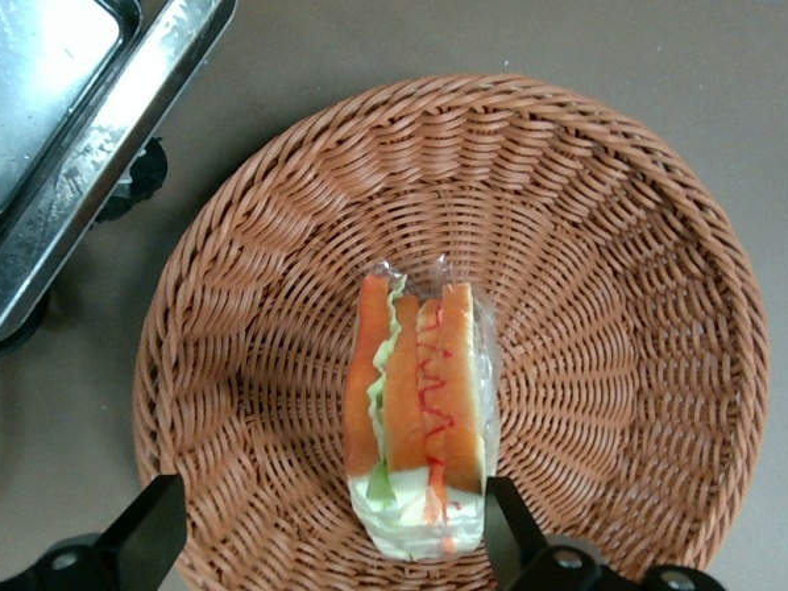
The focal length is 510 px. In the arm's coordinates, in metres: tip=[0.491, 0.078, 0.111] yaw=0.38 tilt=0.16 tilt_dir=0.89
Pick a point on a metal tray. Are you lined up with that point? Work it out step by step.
Metal tray: at (30, 118)
Going straight down, the gripper lands at: (325, 411)
Gap right in the picture ~ -0.114 m
Gap up in the picture ~ 0.130 m
Picture right, in the arm's axes = (cos(yaw), sin(yaw)) = (cos(0.38), sin(0.38)) = (0.929, 0.371)
Picture up, in the arm's axes = (-sin(yaw), cos(yaw)) = (-0.371, 0.929)
Move = gap right * picture right + gap up * picture up = -0.114 * (0.929, 0.371) + 0.130 * (-0.371, 0.929) = (-0.154, 0.078) m
New position = tip + move = (0.491, 0.078) + (-0.154, 0.078) = (0.337, 0.156) m
Distance to move = sqrt((-0.154)**2 + 0.078**2) = 0.173 m
Lined up (within 0.02 m)? 0.173 >= 0.02, so no
